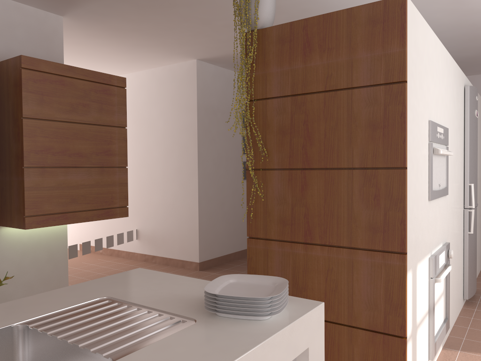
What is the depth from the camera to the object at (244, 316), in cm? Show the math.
Opposite edges: (205, 308), (282, 310)
Physical span parallel to the image plane ≈ 22.3 cm
Apparent span = √((282 - 205)² + (310 - 308)²) = 77 px
Focal length ≈ 420 px
Distance = focal length × physical span / apparent span = 420 × 22.3 / 77 = 121.6 cm
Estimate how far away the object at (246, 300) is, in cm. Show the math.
Opposite edges: (205, 299), (287, 295)
Physical span parallel to the image plane ≈ 23.8 cm
Apparent span = √((287 - 205)² + (299 - 295)²) = 82 px
Distance = focal length × physical span / apparent span = 420 × 23.8 / 82 = 121.9 cm
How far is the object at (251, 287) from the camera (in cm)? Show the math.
Opposite edges: (207, 284), (287, 287)
Physical span parallel to the image plane ≈ 22.9 cm
Apparent span = √((287 - 207)² + (287 - 284)²) = 80 px
Distance = focal length × physical span / apparent span = 420 × 22.9 / 80 = 120.2 cm
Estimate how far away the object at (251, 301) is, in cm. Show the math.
Opposite edges: (206, 301), (288, 297)
Physical span parallel to the image plane ≈ 23.6 cm
Apparent span = √((288 - 206)² + (301 - 297)²) = 82 px
Distance = focal length × physical span / apparent span = 420 × 23.6 / 82 = 120.9 cm
